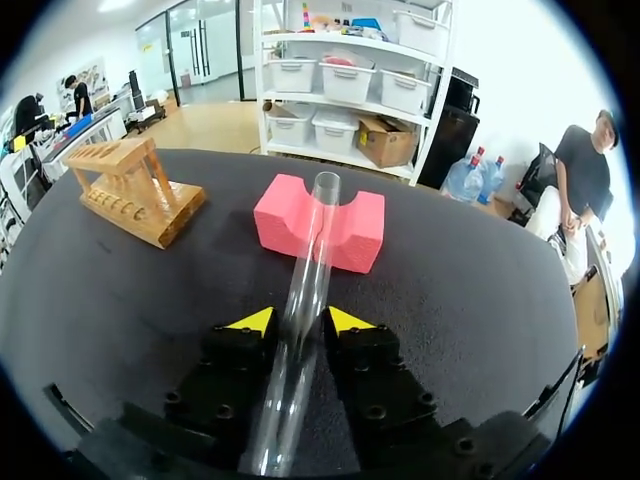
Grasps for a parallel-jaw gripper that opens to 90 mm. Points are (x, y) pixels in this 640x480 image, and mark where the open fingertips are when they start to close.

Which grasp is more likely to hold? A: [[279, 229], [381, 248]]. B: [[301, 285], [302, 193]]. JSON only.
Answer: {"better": "B", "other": "finger_hits_object"}

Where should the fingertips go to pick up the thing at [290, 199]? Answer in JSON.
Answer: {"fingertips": [[292, 282], [318, 196]]}

